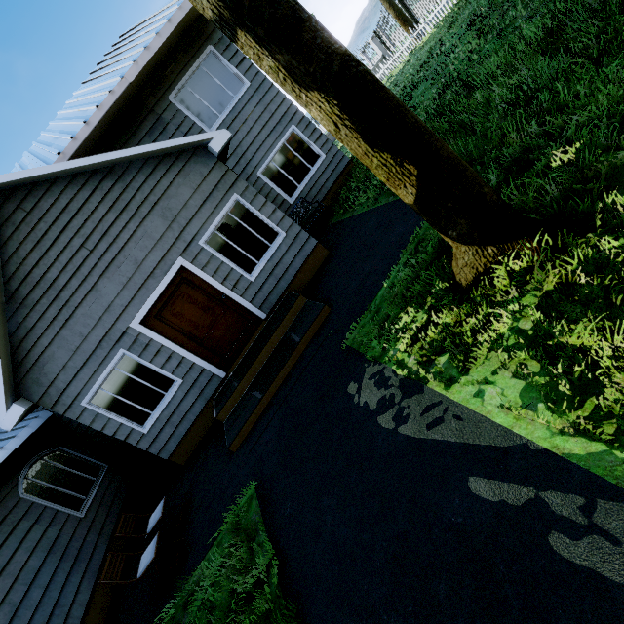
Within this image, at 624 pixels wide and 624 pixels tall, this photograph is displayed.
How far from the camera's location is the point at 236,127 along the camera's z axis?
9328 millimetres

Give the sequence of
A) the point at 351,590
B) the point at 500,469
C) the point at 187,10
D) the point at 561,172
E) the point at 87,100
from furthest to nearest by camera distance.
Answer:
1. the point at 87,100
2. the point at 187,10
3. the point at 561,172
4. the point at 351,590
5. the point at 500,469

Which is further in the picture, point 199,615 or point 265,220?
point 265,220

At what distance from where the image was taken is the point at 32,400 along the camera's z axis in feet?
19.6

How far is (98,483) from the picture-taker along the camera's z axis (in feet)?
26.6

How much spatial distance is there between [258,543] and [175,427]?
13.7 feet

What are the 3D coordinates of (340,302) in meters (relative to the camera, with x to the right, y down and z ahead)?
(0.50, -0.16, 5.46)

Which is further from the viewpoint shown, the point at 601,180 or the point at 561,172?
the point at 561,172

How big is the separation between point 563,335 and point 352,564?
233 centimetres

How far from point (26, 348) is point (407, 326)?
6874 millimetres

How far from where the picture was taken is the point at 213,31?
8844 millimetres

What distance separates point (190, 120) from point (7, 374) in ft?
25.1

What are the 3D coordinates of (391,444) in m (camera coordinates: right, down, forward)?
(0.72, 1.20, 2.83)

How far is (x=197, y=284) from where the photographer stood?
22.1ft

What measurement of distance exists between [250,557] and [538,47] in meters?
7.94

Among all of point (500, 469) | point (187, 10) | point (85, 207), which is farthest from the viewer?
point (187, 10)

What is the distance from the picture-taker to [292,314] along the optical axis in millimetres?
6477

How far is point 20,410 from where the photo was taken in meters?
5.72

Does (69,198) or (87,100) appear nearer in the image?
(69,198)

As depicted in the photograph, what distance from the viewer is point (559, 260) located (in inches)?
98.4

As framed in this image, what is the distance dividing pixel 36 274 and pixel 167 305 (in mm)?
2272

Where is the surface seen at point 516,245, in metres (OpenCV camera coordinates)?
(1.79, -0.59, 2.74)

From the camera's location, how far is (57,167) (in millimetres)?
5461
